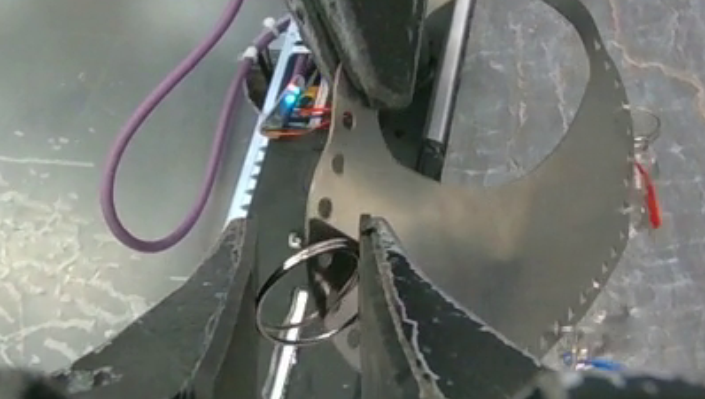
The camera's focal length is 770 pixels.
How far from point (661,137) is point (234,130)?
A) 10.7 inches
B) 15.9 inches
A)
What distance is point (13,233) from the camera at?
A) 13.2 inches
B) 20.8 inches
B)
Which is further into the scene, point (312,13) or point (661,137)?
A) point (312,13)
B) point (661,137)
B)
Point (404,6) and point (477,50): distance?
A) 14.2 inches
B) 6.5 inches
A)
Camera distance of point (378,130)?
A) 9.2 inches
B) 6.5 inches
B)
